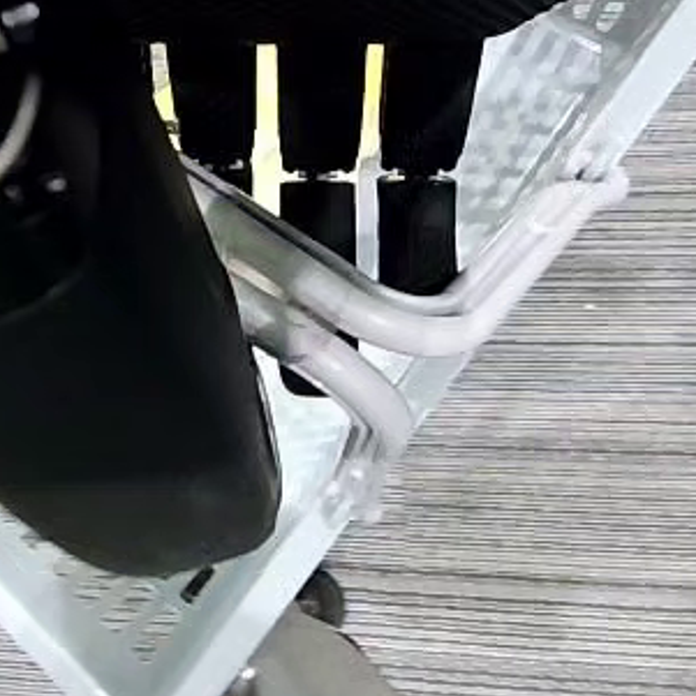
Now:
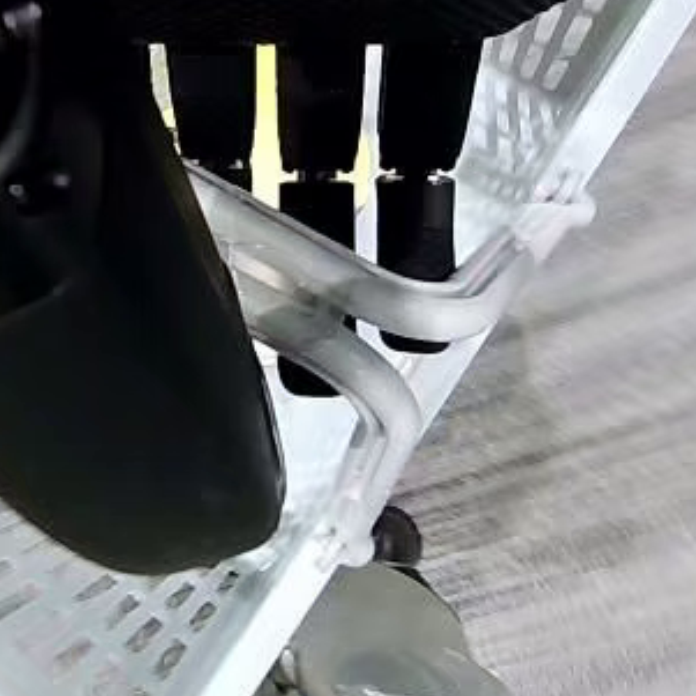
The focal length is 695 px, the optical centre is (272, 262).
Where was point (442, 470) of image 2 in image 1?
[378, 558]
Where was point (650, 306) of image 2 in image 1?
[630, 469]
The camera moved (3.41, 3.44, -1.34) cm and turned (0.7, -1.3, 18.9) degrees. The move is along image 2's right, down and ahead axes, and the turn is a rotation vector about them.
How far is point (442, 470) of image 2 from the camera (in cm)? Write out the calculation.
In image 1: (378, 558)
Lens distortion: small
Without the rotation = (378, 558) rotated by (-0.7, 1.3, -18.9) degrees = (487, 516)
Parallax in y = 516 - 470 = 46 px
Pixels from centre = 516 - 262 = 254 px
Depth = (focal length · move down - pixels from centre · move ahead) / parallax = (695 · 3.44 - 254 · (-1.34)) / 46 = (2390.8 - (-340.36)) / 46 = 2731.16 / 46 = 59.4 cm
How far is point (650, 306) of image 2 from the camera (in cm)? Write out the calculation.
In image 1: (630, 469)
Lens distortion: small
Without the rotation = (630, 469) rotated by (-0.7, 1.3, -18.9) degrees = (701, 349)
Parallax in x = 701 - 650 = 51 px
Pixels from centre = 701 - 272 = 429 px
Depth = (focal length · move right - pixels from centre · move ahead) / parallax = (695 · 3.41 - 429 · (-1.34)) / 51 = (2369.95 - (-574.86)) / 51 = 2944.81 / 51 = 57.7 cm
